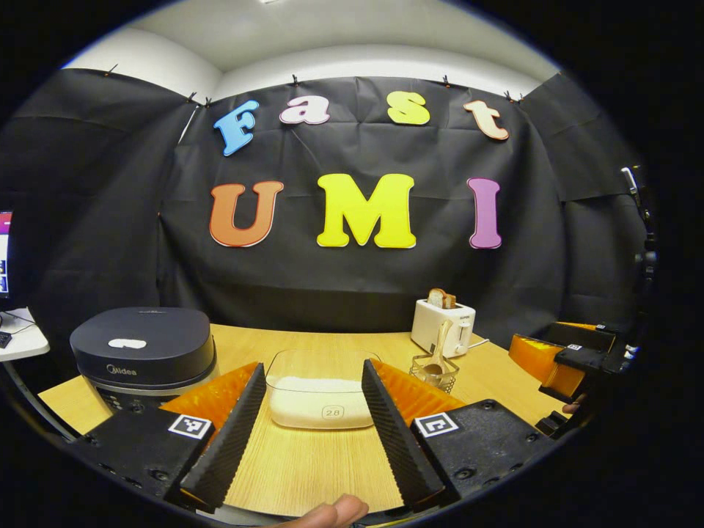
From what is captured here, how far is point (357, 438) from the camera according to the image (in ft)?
0.849

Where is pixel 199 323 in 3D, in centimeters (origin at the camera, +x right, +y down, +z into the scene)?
(-22.7, 10.4, 28.5)

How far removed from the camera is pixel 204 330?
0.266m

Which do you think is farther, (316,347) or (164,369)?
(316,347)

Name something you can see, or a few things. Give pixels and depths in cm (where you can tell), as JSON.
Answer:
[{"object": "wire chopstick holder", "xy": [435, 372]}, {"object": "rice cooker", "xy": [144, 352], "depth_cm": 15.6}, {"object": "wooden table", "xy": [320, 469]}, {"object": "white toaster", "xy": [430, 318], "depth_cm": 62.4}, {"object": "clear container", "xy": [321, 400]}]

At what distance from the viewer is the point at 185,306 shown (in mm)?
765

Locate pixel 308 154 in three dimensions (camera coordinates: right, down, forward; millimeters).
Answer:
(-151, -470, 775)

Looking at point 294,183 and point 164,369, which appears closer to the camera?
point 164,369

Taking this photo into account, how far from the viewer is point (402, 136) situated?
2.386ft

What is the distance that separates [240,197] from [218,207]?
0.328 ft

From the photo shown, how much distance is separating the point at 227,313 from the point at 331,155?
30.75 inches

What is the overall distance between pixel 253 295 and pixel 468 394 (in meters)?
0.748

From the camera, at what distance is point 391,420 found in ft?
0.252

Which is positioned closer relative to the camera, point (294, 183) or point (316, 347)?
point (316, 347)

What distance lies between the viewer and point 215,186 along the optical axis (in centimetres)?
79.8

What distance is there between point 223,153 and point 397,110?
2.522 feet

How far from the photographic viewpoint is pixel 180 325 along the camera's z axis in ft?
0.857

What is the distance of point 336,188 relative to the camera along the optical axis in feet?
2.491
